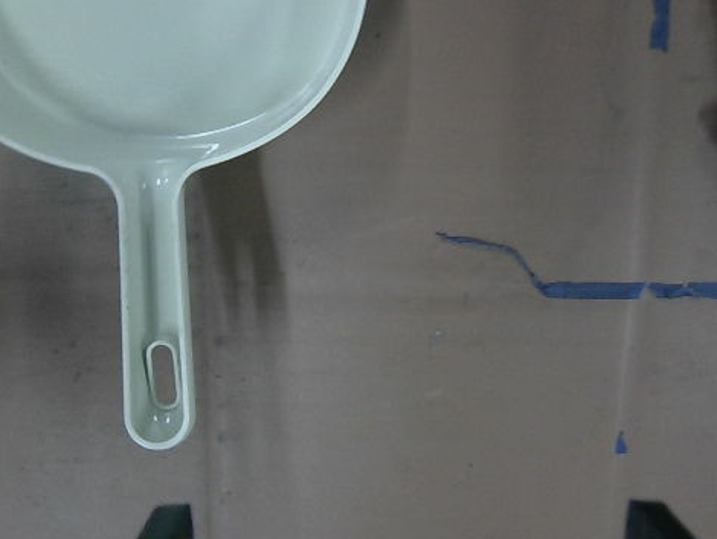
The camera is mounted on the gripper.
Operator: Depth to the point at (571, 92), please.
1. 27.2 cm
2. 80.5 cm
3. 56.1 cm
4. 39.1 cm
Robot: 4
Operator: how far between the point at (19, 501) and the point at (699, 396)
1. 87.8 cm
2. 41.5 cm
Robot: 2
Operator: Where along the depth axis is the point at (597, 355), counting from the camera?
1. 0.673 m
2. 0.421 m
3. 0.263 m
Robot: 2
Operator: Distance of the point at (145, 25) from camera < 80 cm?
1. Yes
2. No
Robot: 1
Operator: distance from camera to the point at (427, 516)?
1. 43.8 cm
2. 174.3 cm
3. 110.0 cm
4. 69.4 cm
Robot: 1
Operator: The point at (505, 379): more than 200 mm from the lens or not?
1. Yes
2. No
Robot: 1
